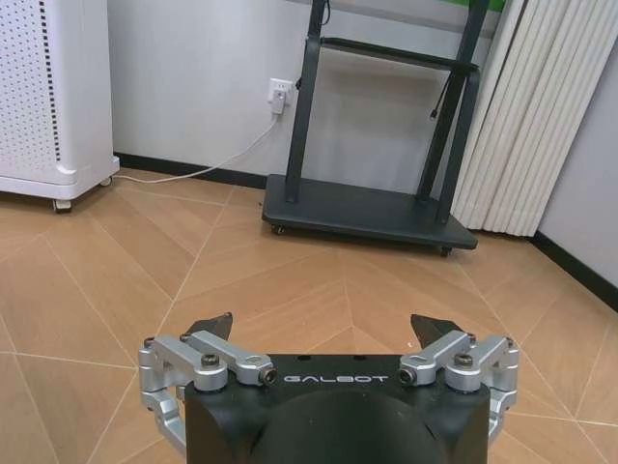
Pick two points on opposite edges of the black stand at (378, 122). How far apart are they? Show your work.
True size ≈ 56.2 cm
Endpoints: (295, 118), (469, 127)
Size in pixels = √((469 − 295)² + (127 − 118)²) = 174 px
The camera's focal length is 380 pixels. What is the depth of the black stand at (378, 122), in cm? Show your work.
Depth = focal length × true size ÷ size in pixels = 380 × 56.2 ÷ 174 = 122.7 cm
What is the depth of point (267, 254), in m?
1.089
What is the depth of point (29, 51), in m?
0.896
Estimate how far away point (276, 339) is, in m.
0.775
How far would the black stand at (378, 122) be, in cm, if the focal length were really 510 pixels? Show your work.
Depth = focal length × true size ÷ size in pixels = 510 × 56.2 ÷ 174 = 164.7 cm
